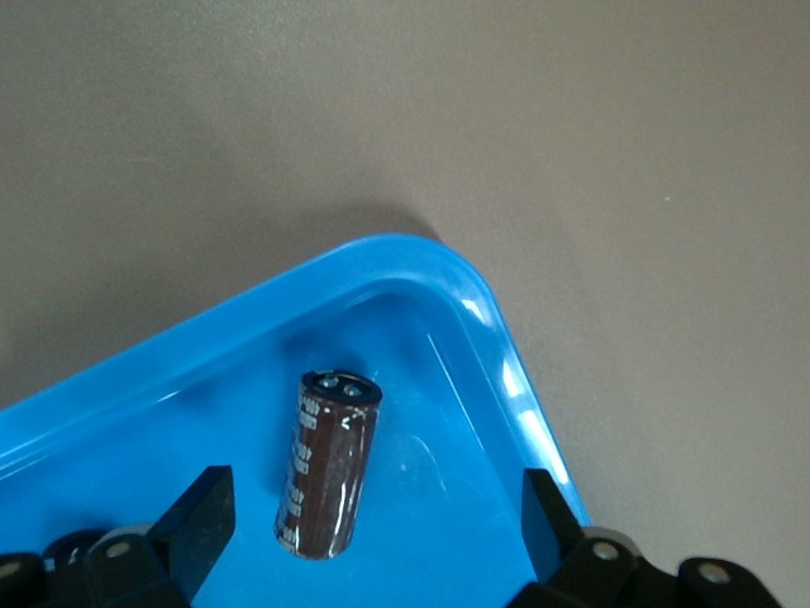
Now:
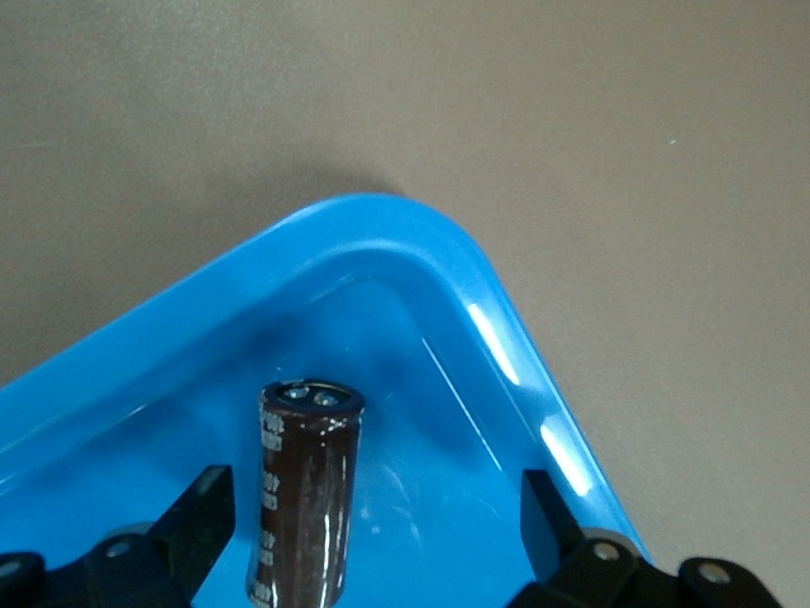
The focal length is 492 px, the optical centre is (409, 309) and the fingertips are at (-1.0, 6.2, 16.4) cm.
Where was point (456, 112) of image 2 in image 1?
[483, 158]
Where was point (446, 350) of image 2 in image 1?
[452, 358]
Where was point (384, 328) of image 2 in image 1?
[402, 334]
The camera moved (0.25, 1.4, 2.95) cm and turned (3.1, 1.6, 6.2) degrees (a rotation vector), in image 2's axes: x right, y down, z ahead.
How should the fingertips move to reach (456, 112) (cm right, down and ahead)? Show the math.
Same point in image 1: (483, 158)
Lens distortion: small
Corrected for the turn = (483, 158) rotated by (-3.1, -1.6, -6.2) degrees = (453, 181)
Disparity in y = 181 - 112 = 69 px
Pixels from centre = 181 - 309 = -128 px
Depth = (focal length * move down - pixels from centre * move ahead) / disparity = (492 * 1.4 - (-128) * 2.95) / 69 = (688.8 - (-377.6)) / 69 = 1066.4 / 69 = 15.5 cm
Right of the camera = (x - centre x) * depth / focal length = (456 - 409) * 15.5 / 492 = 1.5 cm
Down from the camera = (y - centre y) * depth / focal length = (112 - 309) * 15.5 / 492 = -6.2 cm
From the fingertips = (right, down, depth) - fingertips = (1.5, -6.2, 15.5) - (-1.0, 6.2, 16.4) = (2.5, -12.4, -0.9) cm
Between the fingers? no
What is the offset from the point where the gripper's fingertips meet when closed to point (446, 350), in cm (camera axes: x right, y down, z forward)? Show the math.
Same point in image 1: (452, 358)
Lens distortion: small
Corrected for the turn = (452, 358) rotated by (-3.1, -1.6, -6.2) degrees = (445, 381)
Disparity in y = 381 - 350 = 31 px
Pixels from centre = 381 - 309 = 72 px
Depth = (focal length * move down - pixels from centre * move ahead) / disparity = (492 * 1.4 - 72 * 2.95) / 31 = (688.8 - 212.4) / 31 = 476.4 / 31 = 15.4 cm
Right of the camera = (x - centre x) * depth / focal length = (446 - 409) * 15.4 / 492 = 1.2 cm
Down from the camera = (y - centre y) * depth / focal length = (350 - 309) * 15.4 / 492 = 1.3 cm
From the fingertips = (right, down, depth) - fingertips = (1.2, 1.3, 15.4) - (-1.0, 6.2, 16.4) = (2.2, -4.9, -1.0) cm
Between the fingers? no
